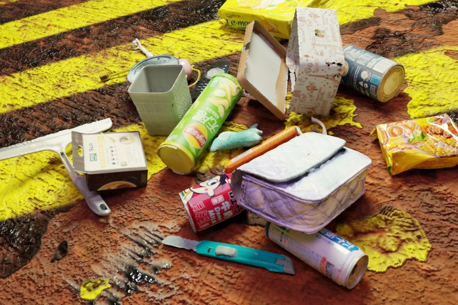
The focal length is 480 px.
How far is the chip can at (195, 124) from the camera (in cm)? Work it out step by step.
Edge pixels: (236, 78), (168, 167)
True size parallel to the image plane: about 20.8 cm
Apparent size = sqrt((236 - 168)^2 + (167 - 78)^2) = 112 px
Depth = focal length * true size / apparent size = 480 * 20.8 / 112 = 89.1 cm
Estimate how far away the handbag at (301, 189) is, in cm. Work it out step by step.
Edge pixels: (230, 182), (365, 182)
True size parallel to the image plane: about 19.2 cm
Apparent size = 365 - 230 = 135 px
Depth = focal length * true size / apparent size = 480 * 19.2 / 135 = 68.3 cm
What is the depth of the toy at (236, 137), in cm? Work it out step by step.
Edge pixels: (210, 145), (262, 132)
True size parallel to the image plane: about 9.5 cm
Apparent size = sqrt((262 - 210)^2 + (145 - 132)^2) = 54 px
Depth = focal length * true size / apparent size = 480 * 9.5 / 54 = 84.4 cm
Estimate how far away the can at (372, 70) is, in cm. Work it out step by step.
Edge pixels: (343, 54), (404, 79)
True size parallel to the image plane: about 12.0 cm
Apparent size = sqrt((404 - 343)^2 + (79 - 54)^2) = 66 px
Depth = focal length * true size / apparent size = 480 * 12.0 / 66 = 87.3 cm
